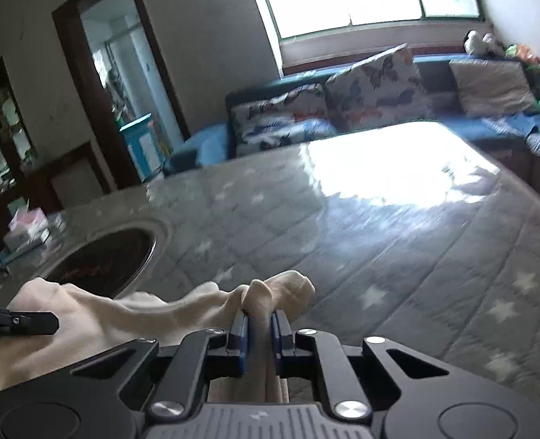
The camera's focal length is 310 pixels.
farther object (point 393,54 | point 168,71)	point 168,71
distance camera to point 439,101 (centimeters)	176
distance point 63,73 to point 187,19 (centimeters)	123
point 63,52 depth from viewpoint (centimeters)	198
point 187,19 camera depth (centimeters)	186
distance between point 38,240 and point 63,52 (centimeters)	240
depth at point 63,73 (centimeters)	208
